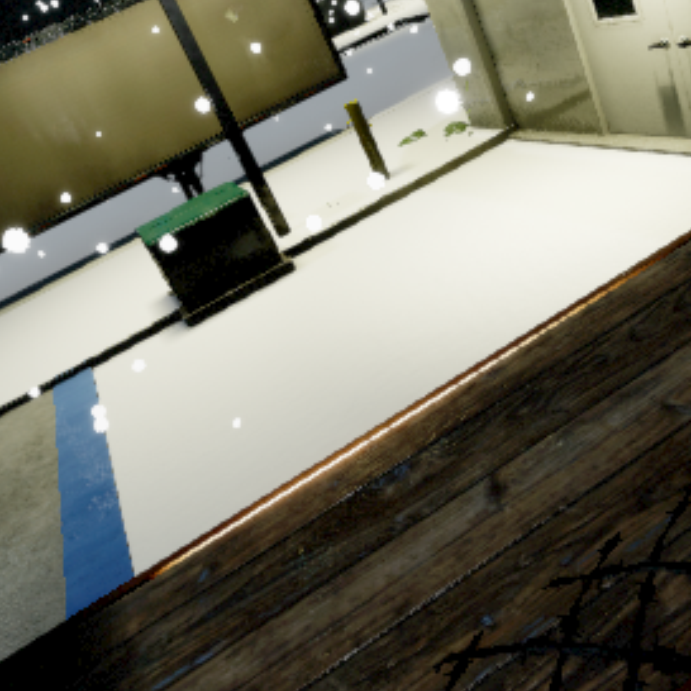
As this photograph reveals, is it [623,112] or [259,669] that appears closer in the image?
[259,669]

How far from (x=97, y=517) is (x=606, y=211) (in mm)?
5397

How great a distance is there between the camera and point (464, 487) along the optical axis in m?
1.61

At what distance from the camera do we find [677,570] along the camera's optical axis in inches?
27.5

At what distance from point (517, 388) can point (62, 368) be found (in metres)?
9.34

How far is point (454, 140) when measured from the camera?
11.9 m

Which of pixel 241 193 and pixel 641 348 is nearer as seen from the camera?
pixel 641 348

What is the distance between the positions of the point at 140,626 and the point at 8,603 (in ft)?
16.9

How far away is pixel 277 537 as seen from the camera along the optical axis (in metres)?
1.74

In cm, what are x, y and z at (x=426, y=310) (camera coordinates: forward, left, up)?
(758, -78, 33)

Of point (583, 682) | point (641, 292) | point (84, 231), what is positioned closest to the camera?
point (583, 682)

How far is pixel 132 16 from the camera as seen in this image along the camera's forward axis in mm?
13881

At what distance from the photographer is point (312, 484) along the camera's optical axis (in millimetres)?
1857

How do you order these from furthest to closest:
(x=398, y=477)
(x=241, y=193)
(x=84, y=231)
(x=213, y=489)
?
(x=84, y=231) > (x=241, y=193) > (x=213, y=489) > (x=398, y=477)

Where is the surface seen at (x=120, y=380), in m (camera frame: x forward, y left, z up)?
(9.48, 2.55, -0.40)

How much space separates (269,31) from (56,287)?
5.93 metres

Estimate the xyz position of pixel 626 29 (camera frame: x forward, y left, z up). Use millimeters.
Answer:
(8341, -2989, 3354)

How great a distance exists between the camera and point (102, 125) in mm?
14200

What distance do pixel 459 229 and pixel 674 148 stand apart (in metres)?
2.44

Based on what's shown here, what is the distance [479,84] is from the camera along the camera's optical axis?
11.2 meters

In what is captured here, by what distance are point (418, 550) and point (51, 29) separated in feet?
46.5

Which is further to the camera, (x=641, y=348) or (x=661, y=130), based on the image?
(x=661, y=130)

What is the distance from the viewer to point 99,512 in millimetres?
6840
